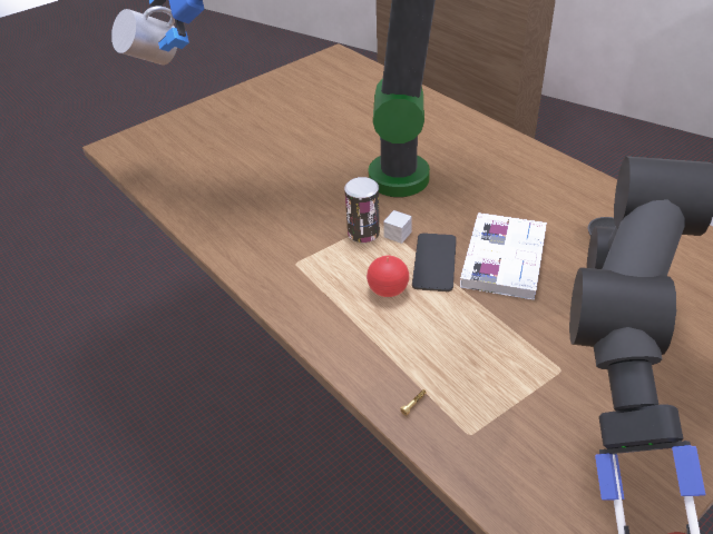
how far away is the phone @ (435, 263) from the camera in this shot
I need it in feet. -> 4.4
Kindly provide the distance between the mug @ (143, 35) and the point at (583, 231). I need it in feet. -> 3.1
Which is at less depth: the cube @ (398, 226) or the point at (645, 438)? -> point at (645, 438)
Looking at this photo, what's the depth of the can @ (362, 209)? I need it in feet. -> 4.4
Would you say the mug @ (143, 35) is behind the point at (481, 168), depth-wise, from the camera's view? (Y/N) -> N.
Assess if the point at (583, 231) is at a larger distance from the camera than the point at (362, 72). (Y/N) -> N.
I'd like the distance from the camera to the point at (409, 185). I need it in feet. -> 4.9
